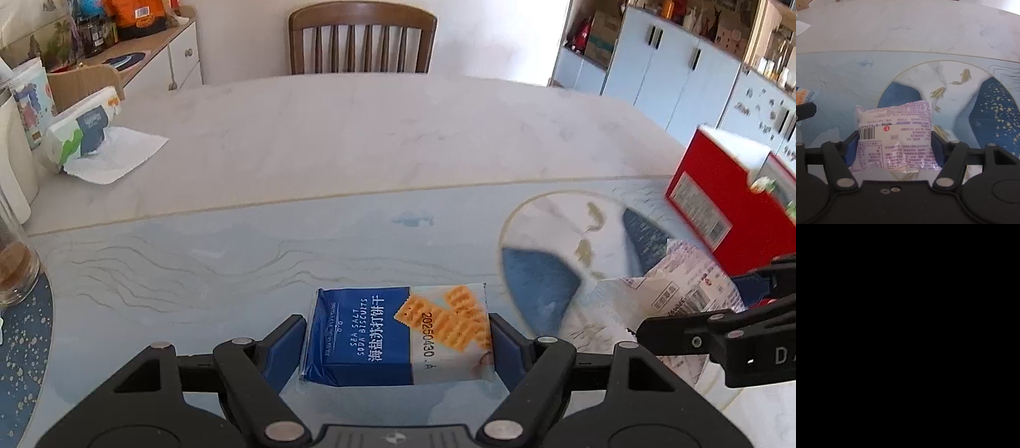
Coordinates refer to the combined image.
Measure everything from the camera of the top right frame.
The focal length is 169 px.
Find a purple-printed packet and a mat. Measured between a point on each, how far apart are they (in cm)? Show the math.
Purple-printed packet: pixel (897, 137), depth: about 11.8 cm
Mat: pixel (832, 81), depth: about 30.6 cm
Offset across the image: about 13.7 cm
Depth offset = 30.6 - 11.8 = 18.8 cm
Straight-line distance = sqrt(offset across the image^2 + depth offset^2) = sqrt(13.7^2 + 18.8^2) = 23.3 cm
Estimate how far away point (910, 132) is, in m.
0.120
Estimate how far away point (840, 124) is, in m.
0.249
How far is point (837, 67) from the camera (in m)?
0.327
